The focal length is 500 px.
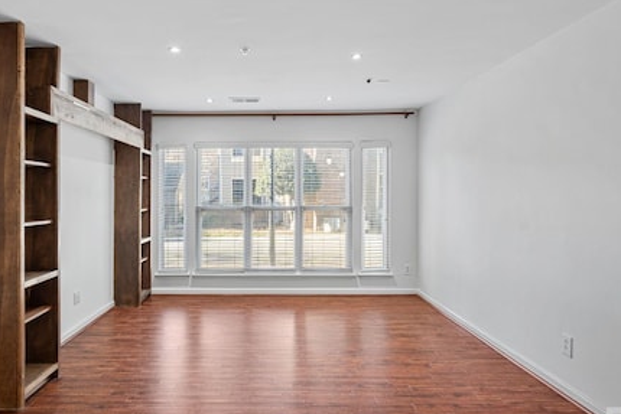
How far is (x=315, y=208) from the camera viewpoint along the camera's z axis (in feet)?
22.8

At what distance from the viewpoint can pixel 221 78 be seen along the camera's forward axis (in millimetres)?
4755

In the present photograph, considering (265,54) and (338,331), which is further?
(338,331)

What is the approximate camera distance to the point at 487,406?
3386mm

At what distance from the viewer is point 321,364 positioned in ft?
13.6

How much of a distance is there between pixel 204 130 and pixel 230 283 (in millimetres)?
2158

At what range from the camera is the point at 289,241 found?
7005 mm

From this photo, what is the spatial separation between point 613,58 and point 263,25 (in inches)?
84.8

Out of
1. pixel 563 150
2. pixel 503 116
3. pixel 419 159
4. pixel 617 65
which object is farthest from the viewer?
pixel 419 159

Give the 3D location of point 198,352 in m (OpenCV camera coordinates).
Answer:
(-0.99, 1.27, 4.40)

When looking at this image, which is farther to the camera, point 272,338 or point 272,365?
point 272,338

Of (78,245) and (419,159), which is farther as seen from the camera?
(419,159)

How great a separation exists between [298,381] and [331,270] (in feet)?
10.7

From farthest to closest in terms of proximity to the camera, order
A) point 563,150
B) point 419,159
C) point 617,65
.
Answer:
1. point 419,159
2. point 563,150
3. point 617,65

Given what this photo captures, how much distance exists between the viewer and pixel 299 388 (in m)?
3.63

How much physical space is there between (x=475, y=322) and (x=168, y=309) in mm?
3495

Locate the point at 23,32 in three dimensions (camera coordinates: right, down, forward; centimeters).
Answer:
(-186, -113, 312)

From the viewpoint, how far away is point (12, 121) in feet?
10.1

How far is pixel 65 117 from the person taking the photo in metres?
3.83

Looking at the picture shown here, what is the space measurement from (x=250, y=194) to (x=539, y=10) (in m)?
4.57

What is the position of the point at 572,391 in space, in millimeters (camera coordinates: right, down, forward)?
(1748, 1231, 3460)

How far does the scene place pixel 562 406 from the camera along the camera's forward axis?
3.38m

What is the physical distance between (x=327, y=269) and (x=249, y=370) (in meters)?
3.12
